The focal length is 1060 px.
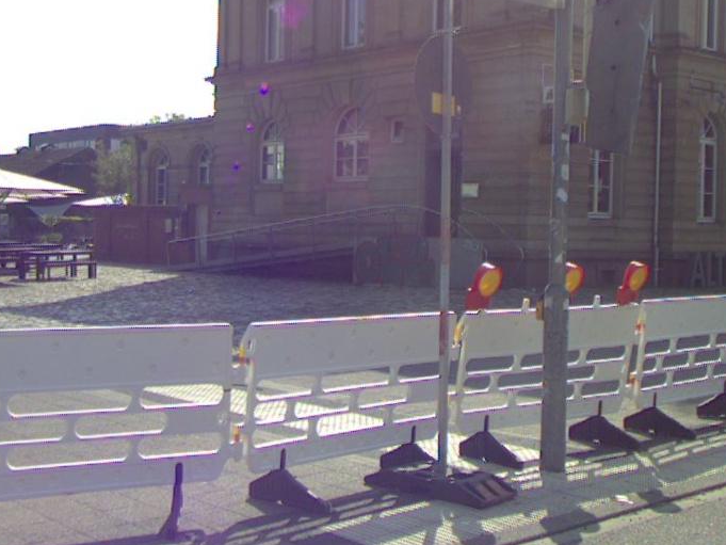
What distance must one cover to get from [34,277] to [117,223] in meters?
10.4

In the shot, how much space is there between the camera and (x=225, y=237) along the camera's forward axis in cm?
3295

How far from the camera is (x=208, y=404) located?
919cm

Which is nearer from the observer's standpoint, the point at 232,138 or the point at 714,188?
the point at 714,188

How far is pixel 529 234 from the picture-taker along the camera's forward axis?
24.9 meters

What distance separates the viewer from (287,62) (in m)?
30.4

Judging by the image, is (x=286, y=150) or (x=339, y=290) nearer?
(x=339, y=290)

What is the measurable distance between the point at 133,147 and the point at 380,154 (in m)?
21.4

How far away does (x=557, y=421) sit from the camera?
8.95 metres

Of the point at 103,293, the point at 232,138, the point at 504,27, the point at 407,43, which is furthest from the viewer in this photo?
the point at 232,138

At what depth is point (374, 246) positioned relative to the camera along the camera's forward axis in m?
25.9

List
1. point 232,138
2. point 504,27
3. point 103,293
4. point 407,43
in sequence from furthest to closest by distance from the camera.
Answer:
point 232,138 → point 407,43 → point 504,27 → point 103,293

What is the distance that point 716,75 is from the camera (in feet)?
95.8

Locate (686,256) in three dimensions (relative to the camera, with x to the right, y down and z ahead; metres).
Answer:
(7.99, -0.42, 28.37)

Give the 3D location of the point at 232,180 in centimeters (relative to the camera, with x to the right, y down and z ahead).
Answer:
(-408, -275, 3260)

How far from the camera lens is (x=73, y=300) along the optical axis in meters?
21.0

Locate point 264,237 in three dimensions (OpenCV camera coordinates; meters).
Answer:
(-2.99, -1.03, 31.56)

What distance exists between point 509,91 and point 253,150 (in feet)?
31.2

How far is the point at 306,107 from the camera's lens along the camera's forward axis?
30150 mm

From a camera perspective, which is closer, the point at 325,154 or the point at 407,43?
the point at 407,43

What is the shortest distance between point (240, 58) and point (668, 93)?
1226 centimetres

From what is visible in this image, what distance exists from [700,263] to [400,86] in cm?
856

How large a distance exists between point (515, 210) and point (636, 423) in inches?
646
